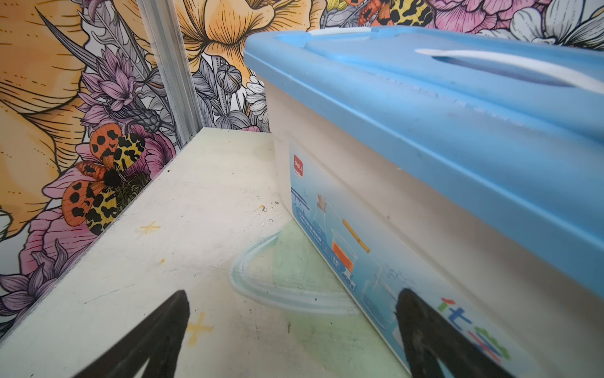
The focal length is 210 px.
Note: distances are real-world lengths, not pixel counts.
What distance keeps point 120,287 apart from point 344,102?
0.835 feet

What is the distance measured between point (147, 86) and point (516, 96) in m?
0.460

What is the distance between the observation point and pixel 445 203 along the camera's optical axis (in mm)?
94

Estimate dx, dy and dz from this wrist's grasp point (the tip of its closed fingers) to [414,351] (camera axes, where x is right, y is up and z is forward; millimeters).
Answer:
(48, -13, -10)

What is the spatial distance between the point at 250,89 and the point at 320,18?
171 mm

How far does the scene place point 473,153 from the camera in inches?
2.73

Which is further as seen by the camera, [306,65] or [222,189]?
[222,189]

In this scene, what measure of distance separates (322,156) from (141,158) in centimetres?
35.5

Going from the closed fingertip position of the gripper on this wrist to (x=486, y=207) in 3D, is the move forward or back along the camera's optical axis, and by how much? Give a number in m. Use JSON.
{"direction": "back", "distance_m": 0.023}

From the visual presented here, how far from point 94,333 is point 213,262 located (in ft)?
0.335

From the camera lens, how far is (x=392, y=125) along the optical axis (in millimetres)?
89

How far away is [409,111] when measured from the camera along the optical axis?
0.274 feet

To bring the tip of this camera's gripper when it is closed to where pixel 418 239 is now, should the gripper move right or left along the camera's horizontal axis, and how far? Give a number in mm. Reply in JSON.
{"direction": "right", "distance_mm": 66}

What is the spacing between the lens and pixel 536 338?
85 millimetres

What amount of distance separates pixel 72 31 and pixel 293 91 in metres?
0.308

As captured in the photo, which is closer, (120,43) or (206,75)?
(120,43)

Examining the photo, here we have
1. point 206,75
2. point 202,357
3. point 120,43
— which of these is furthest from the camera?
point 206,75

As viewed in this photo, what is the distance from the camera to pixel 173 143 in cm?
43.8

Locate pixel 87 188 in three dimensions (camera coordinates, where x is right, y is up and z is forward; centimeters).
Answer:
(-28.0, -0.7, 28.6)

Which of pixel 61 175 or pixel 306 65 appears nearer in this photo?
pixel 306 65

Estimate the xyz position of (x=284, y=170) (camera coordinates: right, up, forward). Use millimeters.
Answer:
(-12, 12, 225)

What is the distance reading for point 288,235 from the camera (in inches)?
9.95

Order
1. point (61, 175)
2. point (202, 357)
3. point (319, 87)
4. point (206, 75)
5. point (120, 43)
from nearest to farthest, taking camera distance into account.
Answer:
point (319, 87)
point (202, 357)
point (61, 175)
point (120, 43)
point (206, 75)

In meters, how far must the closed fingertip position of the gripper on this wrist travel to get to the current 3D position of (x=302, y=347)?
0.108

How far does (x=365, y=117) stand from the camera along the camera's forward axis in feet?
0.326

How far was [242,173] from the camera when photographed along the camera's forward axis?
33.6 cm

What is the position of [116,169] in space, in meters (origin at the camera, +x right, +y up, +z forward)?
(-0.274, 0.019, 0.324)
